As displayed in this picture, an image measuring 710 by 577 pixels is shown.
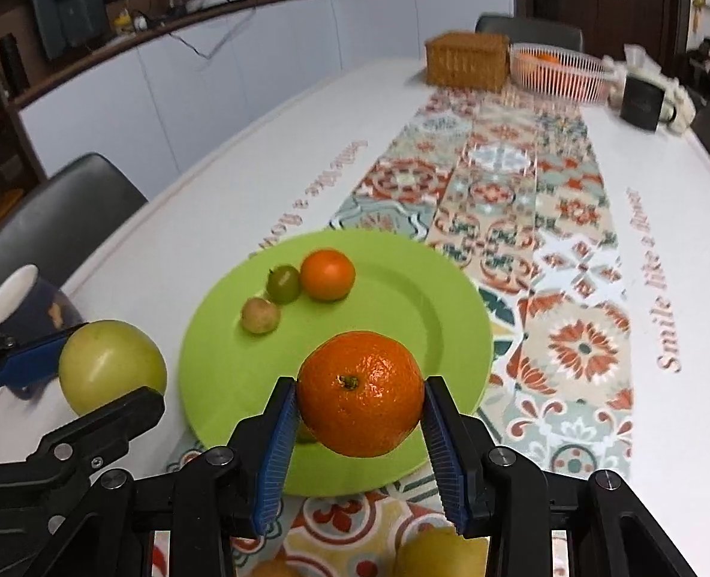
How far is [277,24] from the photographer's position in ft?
3.87

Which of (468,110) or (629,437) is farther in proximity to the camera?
(468,110)

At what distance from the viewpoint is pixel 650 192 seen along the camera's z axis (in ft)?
1.17

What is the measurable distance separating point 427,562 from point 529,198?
35.6cm

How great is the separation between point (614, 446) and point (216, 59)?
4.413ft

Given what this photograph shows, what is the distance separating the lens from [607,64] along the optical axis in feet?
1.89

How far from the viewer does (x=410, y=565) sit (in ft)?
0.42

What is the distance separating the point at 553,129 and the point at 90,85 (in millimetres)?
1038

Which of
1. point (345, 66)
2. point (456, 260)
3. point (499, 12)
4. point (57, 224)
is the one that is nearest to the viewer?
point (456, 260)

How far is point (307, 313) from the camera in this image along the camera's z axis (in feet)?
0.92

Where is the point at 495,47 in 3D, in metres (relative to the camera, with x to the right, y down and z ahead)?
(0.275, -0.476, 0.577)

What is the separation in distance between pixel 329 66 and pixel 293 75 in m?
0.31

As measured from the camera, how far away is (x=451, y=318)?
0.25 m

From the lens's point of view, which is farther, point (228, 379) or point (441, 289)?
point (441, 289)

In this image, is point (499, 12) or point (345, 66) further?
point (345, 66)

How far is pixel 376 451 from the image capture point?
10.0cm

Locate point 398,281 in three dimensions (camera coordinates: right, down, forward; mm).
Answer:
(33, -5, 284)

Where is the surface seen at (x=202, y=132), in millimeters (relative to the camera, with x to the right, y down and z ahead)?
(-499, -508, 1064)

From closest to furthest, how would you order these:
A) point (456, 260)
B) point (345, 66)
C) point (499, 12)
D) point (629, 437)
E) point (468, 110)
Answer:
1. point (629, 437)
2. point (456, 260)
3. point (468, 110)
4. point (499, 12)
5. point (345, 66)

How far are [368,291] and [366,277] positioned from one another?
0.01m

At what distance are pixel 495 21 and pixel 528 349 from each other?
115.7 centimetres

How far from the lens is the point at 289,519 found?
7.12 inches

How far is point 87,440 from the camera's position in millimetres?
90
